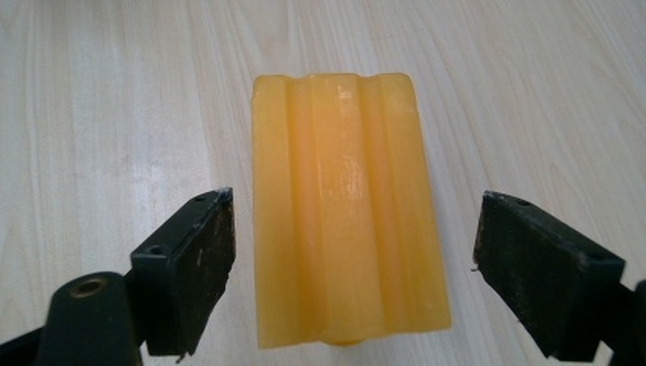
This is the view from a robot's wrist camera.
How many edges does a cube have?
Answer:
12 edges
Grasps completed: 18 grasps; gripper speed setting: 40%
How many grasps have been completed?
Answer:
18 grasps
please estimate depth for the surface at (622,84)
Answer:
25.9 centimeters.
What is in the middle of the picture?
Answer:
It is a yellow-orange block with grooves running along its length.
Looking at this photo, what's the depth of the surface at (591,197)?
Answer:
23.3 centimeters.
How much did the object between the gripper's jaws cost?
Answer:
Can't tell from the photo
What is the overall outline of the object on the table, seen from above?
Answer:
Roughly rectangular
